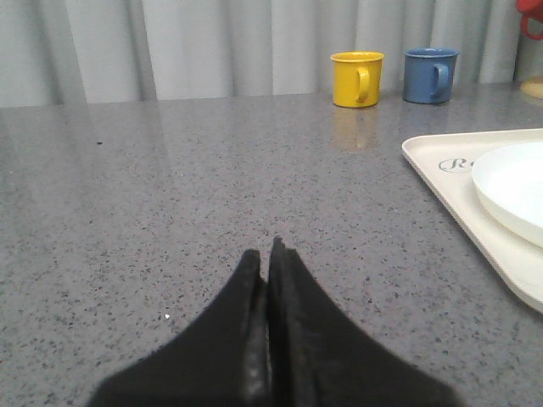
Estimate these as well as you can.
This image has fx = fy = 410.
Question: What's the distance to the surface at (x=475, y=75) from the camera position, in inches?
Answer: 28.0 inches

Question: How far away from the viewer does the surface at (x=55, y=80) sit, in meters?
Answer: 0.713 meters

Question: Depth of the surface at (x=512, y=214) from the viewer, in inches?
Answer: 10.8 inches

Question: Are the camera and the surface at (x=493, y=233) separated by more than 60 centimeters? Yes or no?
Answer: no

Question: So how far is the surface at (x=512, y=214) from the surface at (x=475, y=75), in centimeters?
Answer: 51.8 centimeters

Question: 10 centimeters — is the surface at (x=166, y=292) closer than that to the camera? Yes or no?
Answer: no

